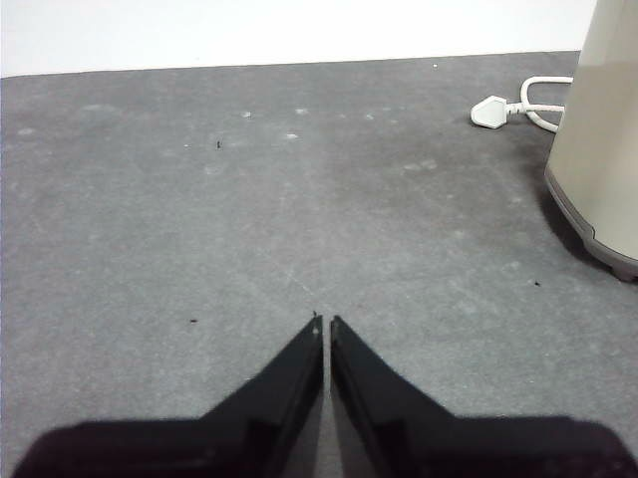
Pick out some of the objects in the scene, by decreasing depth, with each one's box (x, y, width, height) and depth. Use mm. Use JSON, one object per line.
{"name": "white power plug", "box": [471, 96, 36, 32], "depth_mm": 498}
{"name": "beige appliance", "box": [545, 0, 93, 280], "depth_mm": 299}

